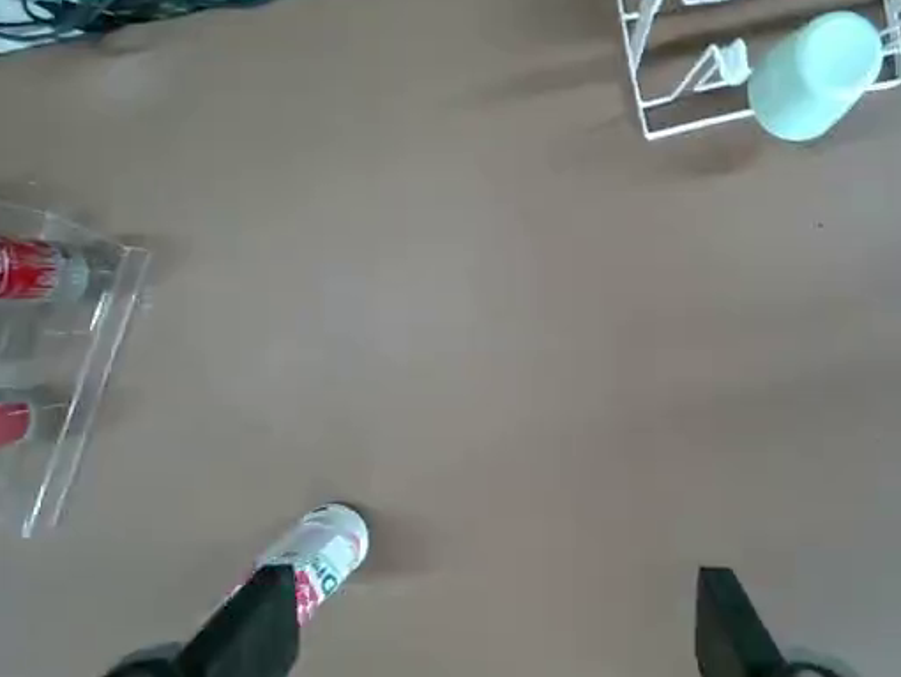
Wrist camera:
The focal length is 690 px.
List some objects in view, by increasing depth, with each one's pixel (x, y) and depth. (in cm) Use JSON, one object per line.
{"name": "light blue cup", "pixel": [808, 82], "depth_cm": 44.6}
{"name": "white soda can", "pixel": [331, 541], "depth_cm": 54.9}

